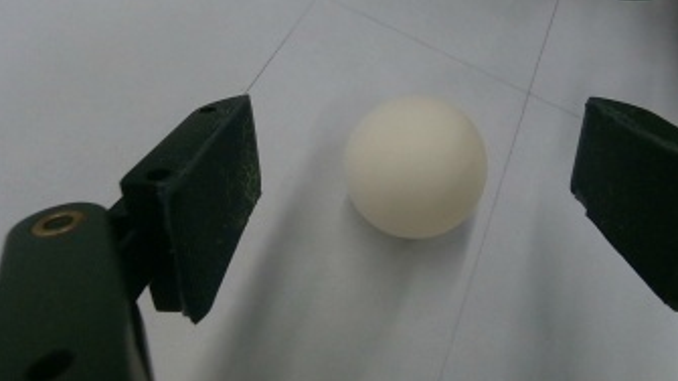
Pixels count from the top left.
Operator: How wide is the small cream-white ball at column 416, row 166, for grasping purposes?
Robot: 3.8 centimeters
Operator: Camera distance of the small cream-white ball at column 416, row 166?
Robot: 10.8 centimeters
